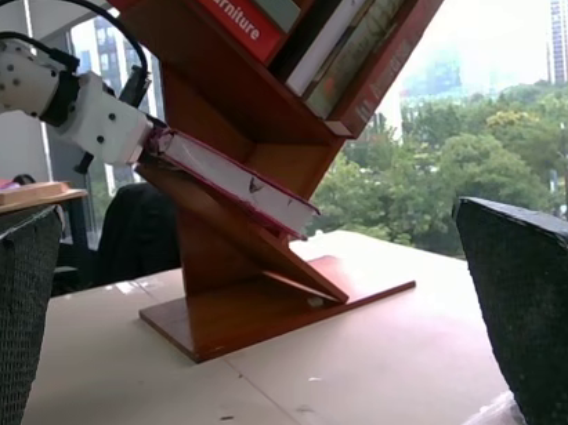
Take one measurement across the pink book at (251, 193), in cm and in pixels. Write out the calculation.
Actual size ≈ 16.7 cm
Edges: (151, 136), (306, 225)
Apparent size = √((306 - 151)² + (225 - 136)²) = 179 px
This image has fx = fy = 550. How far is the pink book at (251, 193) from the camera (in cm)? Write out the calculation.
Depth = focal length × actual size / apparent size = 550 × 16.7 / 179 = 51.3 cm
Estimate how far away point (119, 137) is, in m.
0.460
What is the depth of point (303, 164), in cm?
53.9
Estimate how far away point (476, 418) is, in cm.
34.0
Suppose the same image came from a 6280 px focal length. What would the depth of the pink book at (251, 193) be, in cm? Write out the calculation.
Depth = focal length × actual size / apparent size = 6280 × 16.7 / 179 = 585.9 cm
